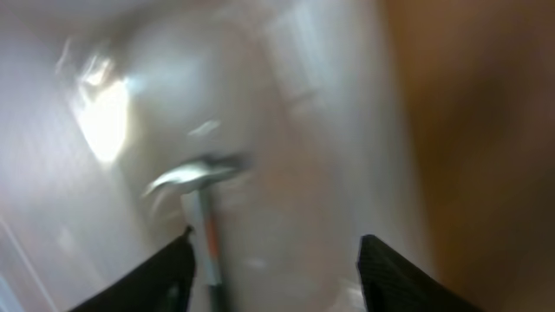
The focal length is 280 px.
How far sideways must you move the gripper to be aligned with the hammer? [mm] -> Probably 56mm left.
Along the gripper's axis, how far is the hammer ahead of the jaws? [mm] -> 131mm from the fingertips.
